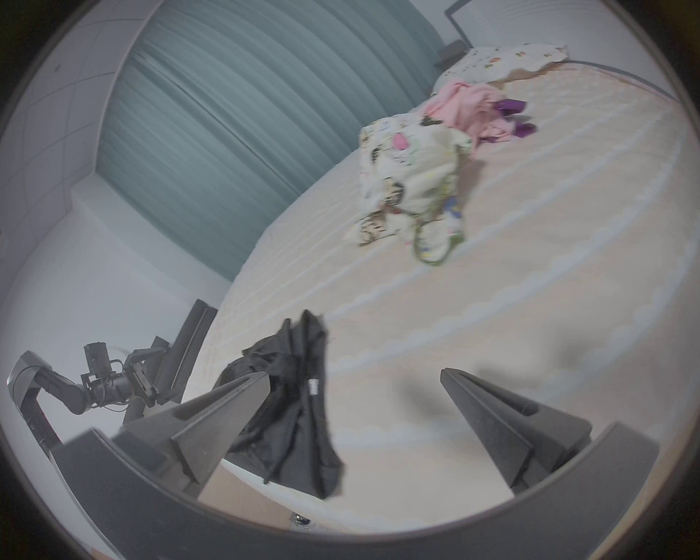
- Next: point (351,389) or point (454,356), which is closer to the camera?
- Point (454,356).
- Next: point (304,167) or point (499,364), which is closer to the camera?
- Point (499,364).
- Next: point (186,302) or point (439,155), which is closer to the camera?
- Point (439,155).
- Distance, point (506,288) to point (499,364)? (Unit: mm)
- ~62 mm.
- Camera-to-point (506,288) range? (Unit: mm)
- ~126 mm.
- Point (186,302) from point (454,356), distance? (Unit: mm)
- ~2635 mm.
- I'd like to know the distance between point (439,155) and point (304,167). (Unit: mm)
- ~1508 mm.
